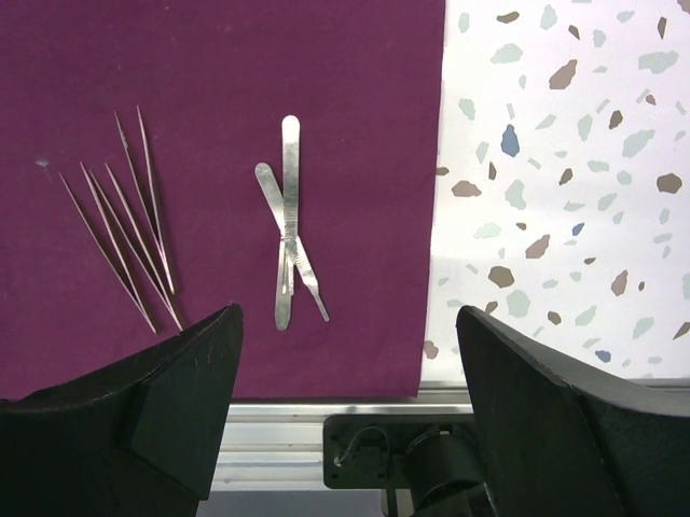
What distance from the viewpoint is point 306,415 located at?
1.157 feet

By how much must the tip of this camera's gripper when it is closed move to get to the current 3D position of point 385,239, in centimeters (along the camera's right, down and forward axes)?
(2.4, -3.6, 15.8)

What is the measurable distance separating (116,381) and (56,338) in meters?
0.308

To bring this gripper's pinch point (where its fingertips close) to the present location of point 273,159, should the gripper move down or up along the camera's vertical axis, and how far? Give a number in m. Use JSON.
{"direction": "up", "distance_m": 0.090}

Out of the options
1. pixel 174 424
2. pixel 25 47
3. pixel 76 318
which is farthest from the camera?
pixel 76 318

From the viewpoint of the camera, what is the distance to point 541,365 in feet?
0.294

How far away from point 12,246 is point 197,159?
0.152 metres

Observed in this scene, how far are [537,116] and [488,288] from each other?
12.6cm

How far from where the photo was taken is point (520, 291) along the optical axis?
32.5 centimetres

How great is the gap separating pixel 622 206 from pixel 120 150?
0.356m

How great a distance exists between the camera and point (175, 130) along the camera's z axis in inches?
11.05

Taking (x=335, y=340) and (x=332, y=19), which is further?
(x=335, y=340)

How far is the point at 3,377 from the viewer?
33.4 cm

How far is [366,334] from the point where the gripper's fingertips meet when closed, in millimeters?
184

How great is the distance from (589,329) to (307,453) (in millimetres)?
255

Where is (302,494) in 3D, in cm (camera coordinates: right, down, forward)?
(-4.6, 20.5, 37.5)

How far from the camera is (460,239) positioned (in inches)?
12.24

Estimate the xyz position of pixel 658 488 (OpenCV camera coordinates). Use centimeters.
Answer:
(4.1, 3.0, 5.6)

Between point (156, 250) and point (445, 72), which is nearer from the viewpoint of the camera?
point (445, 72)

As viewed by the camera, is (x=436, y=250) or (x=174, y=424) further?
(x=436, y=250)

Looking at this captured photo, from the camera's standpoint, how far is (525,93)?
282mm

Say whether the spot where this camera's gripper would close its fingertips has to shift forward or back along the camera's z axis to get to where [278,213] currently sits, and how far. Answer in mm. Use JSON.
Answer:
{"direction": "forward", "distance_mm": 149}

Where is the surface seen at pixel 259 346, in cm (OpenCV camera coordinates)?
(-7.4, 6.3, 33.1)

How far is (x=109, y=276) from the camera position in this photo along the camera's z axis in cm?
31.0

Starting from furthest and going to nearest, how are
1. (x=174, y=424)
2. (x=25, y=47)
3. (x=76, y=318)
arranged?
1. (x=76, y=318)
2. (x=25, y=47)
3. (x=174, y=424)

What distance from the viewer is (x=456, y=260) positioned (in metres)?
0.315

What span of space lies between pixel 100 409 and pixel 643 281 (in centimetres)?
36.9
